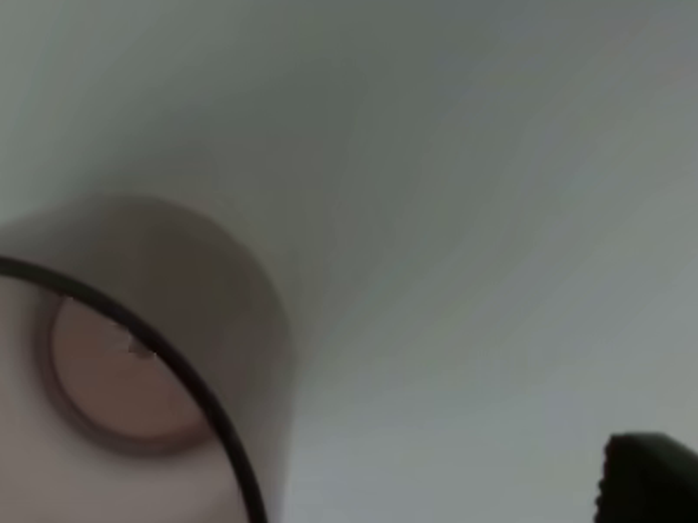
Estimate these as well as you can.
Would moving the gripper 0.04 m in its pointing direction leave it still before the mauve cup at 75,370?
Yes
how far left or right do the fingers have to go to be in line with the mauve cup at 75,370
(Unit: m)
left 0.034
